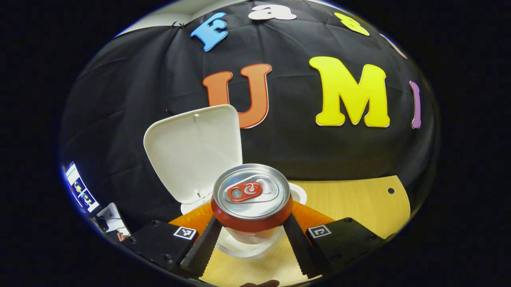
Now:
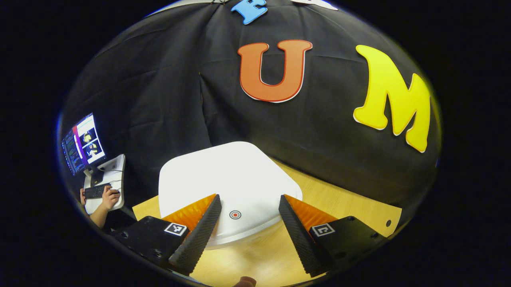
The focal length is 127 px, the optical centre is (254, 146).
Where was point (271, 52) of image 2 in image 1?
[235, 80]
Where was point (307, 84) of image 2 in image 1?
[273, 105]
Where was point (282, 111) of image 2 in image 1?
[256, 134]
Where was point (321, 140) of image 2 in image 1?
[296, 149]
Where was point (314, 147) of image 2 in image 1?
[292, 156]
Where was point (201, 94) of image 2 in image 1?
hidden
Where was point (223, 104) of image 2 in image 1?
hidden
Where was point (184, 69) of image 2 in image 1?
[150, 107]
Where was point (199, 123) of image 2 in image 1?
hidden
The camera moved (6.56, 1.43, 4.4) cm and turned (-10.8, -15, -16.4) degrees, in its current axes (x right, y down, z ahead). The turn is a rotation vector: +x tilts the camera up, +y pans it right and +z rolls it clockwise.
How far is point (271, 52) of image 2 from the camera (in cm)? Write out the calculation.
Match in image 1: (235, 80)
Lens distortion: too large to triangulate
Depth by eye ≈ 32.2 cm
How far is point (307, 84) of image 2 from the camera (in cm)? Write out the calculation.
Match in image 1: (273, 105)
Lens distortion: too large to triangulate
Depth by eye ≈ 31.4 cm
